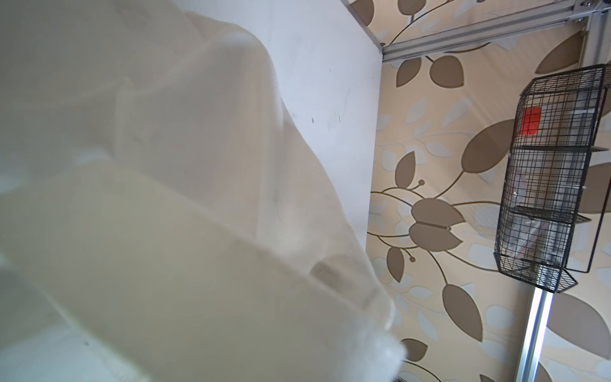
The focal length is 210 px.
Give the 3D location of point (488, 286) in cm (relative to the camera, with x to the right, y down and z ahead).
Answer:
(48.6, 23.8, 56.3)

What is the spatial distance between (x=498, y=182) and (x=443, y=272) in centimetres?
27.2

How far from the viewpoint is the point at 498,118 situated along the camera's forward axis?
521mm

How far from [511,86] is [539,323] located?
1.720 ft

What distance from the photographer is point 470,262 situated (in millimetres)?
583

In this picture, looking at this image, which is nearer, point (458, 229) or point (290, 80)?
point (290, 80)

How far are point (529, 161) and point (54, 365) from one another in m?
0.761

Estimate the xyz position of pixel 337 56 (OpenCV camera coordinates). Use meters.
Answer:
(0.063, -0.243, 0.412)

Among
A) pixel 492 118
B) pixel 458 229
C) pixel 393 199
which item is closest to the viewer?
pixel 492 118

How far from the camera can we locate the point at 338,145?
0.453 metres

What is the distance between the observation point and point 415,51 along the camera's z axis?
594mm

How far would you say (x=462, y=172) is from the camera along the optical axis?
0.575 meters

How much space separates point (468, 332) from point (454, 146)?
19.30 inches

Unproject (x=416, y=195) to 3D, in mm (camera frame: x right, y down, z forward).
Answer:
(339, 15, 650)

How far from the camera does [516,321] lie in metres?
0.536

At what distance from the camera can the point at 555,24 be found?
0.448 m

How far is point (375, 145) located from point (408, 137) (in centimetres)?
10.1

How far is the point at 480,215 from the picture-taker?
0.560 metres

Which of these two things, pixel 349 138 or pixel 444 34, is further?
pixel 444 34

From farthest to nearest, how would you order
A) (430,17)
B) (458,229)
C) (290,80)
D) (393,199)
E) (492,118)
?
1. (393,199)
2. (458,229)
3. (492,118)
4. (430,17)
5. (290,80)

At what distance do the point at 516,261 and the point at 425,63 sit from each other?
51.6 centimetres

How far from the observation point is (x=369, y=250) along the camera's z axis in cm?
75.9

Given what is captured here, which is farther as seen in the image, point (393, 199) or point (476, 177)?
point (393, 199)
